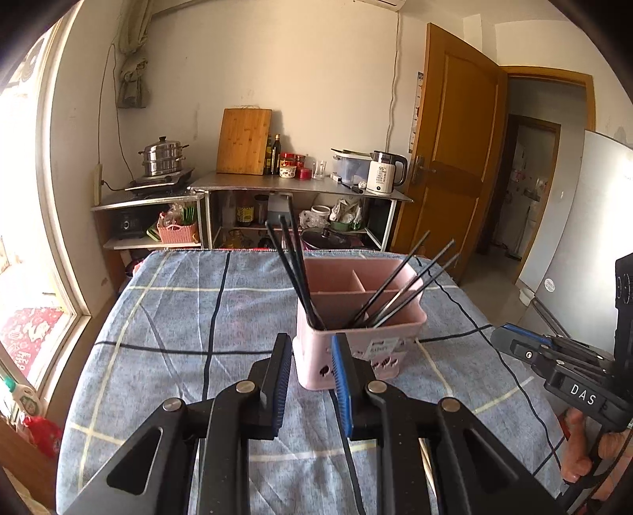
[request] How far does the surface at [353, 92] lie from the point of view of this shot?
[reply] 125.9 cm.
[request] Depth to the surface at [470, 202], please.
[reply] 144.2 cm.
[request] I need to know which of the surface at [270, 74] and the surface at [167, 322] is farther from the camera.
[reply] The surface at [270, 74].
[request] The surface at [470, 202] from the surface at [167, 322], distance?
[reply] 187.4 cm.
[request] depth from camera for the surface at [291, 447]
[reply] 22.1 cm.
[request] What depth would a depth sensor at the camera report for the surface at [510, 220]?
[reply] 264.4 cm.
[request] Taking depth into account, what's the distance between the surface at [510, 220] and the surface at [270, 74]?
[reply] 355.2 cm.
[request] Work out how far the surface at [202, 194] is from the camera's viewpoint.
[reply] 105.5 cm.
